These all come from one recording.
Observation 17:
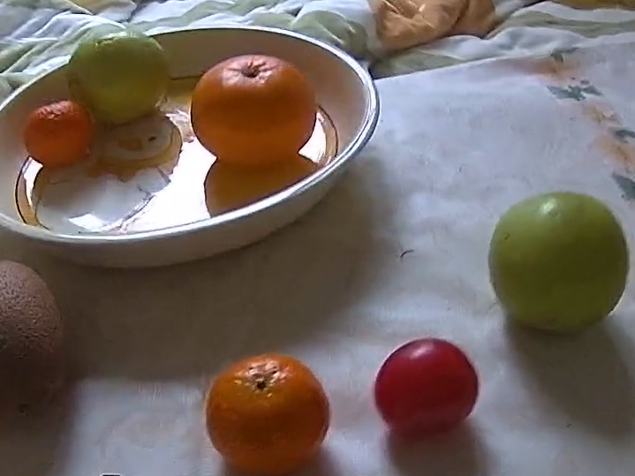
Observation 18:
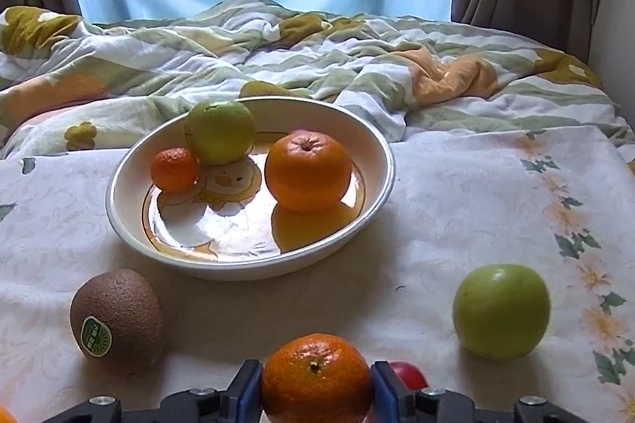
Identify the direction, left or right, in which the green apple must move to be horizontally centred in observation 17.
Left

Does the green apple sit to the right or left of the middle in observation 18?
Left

